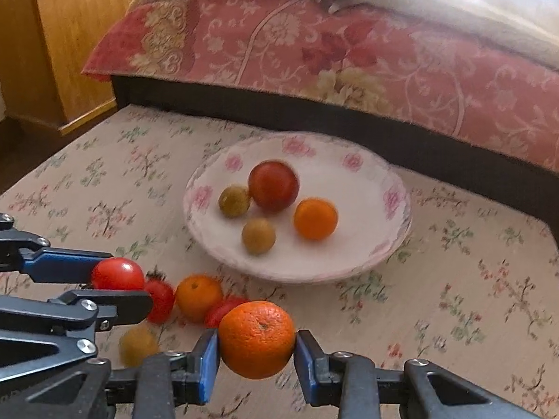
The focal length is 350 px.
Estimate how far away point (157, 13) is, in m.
0.38
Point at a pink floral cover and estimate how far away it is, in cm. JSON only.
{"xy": [363, 58], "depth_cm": 29.4}
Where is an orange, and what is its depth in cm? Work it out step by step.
Pixel: (255, 333)
Edge pixels: (256, 301), (256, 378)
Apparent size = 378 − 301 = 77 px
True size ≈ 3.1 cm
Distance from the camera = focal length × true size ÷ apparent size = 350 × 3.1 ÷ 77 = 14.1 cm
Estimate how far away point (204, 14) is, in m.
0.35
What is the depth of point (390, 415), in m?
0.17
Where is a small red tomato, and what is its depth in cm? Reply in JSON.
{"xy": [111, 274], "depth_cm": 16.5}
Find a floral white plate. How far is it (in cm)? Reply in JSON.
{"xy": [336, 170], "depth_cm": 31.5}
